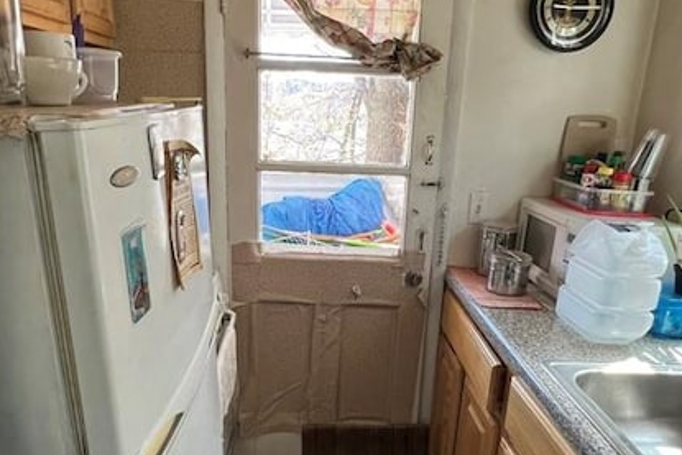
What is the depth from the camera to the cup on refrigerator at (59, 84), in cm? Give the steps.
Edge pixels: (24, 81), (87, 81)
True span across the line of sight ≈ 9.9 cm
Span in the image = 87 - 24 = 63 px
Focal length ≈ 560 px
Depth = focal length * true span / span in the image = 560 * 9.9 / 63 = 88.0 cm
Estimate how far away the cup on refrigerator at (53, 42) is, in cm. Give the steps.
Edge pixels: (23, 41), (76, 48)
True span across the line of sight ≈ 8.6 cm
Span in the image = sqrt((76 - 23)^2 + (48 - 41)^2) = 53 px
Depth = focal length * true span / span in the image = 560 * 8.6 / 53 = 90.9 cm
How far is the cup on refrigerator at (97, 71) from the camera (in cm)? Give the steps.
Edge pixels: (99, 47), (99, 104)
True span across the line of sight ≈ 12.4 cm
Span in the image = 104 - 47 = 57 px
Depth = focal length * true span / span in the image = 560 * 12.4 / 57 = 121.8 cm
